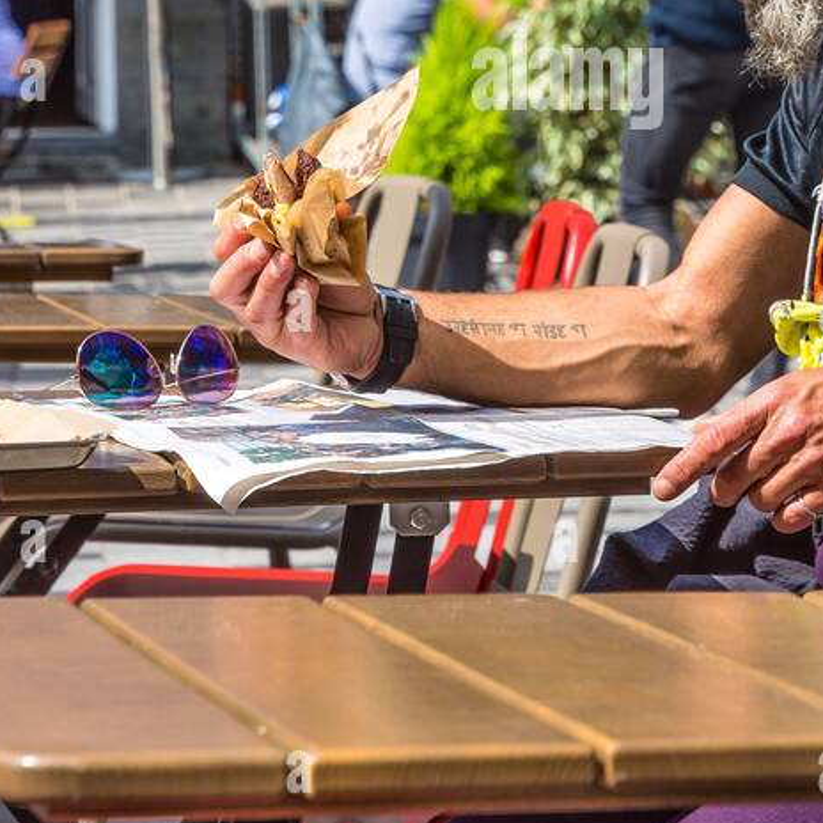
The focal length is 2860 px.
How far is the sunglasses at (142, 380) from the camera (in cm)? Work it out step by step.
Edges: (75, 372), (239, 363)
Physical span: about 17.3 cm
Span in the image = sqrt((239 - 75)^2 + (372 - 363)^2) = 164 px
Depth = focal length * physical span / span in the image = 2860 * 17.3 / 164 = 301.7 cm
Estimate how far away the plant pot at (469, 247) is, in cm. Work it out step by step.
Edges: (480, 212), (459, 292)
Physical span: about 25.3 cm
Span in the image = sqrt((480 - 459)^2 + (292 - 212)^2) = 83 px
Depth = focal length * physical span / span in the image = 2860 * 25.3 / 83 = 871.8 cm
